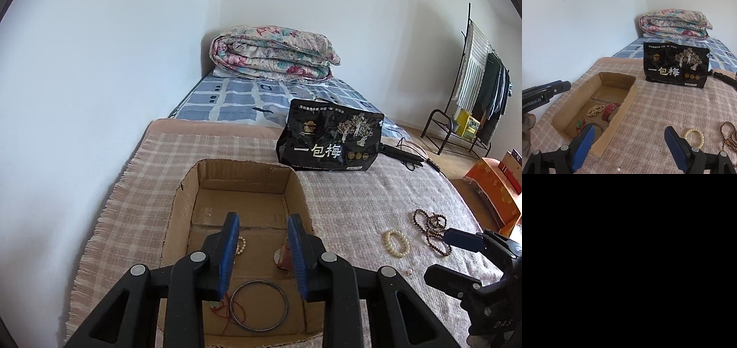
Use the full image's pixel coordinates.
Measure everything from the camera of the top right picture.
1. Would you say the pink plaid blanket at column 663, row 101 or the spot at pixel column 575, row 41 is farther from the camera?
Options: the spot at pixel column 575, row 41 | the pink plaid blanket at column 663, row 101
the spot at pixel column 575, row 41
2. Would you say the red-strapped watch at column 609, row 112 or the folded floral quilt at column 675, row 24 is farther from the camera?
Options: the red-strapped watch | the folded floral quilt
the folded floral quilt
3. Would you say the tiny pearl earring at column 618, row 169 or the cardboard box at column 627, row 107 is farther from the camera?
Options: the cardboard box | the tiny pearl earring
the cardboard box
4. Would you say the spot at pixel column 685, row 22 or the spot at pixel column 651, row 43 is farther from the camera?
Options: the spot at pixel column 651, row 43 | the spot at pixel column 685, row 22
the spot at pixel column 685, row 22
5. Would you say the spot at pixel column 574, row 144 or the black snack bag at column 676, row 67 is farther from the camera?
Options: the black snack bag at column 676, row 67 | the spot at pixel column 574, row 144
the black snack bag at column 676, row 67
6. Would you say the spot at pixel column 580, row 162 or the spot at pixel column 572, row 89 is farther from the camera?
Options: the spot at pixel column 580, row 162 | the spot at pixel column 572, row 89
the spot at pixel column 572, row 89
